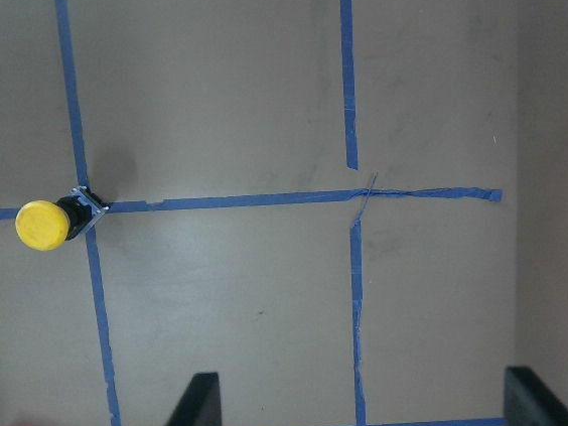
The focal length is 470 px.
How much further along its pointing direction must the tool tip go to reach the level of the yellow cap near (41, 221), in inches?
Approx. 7.4 inches
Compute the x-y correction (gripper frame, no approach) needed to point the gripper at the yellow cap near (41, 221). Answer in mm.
223 millimeters to the left; 32 millimeters up
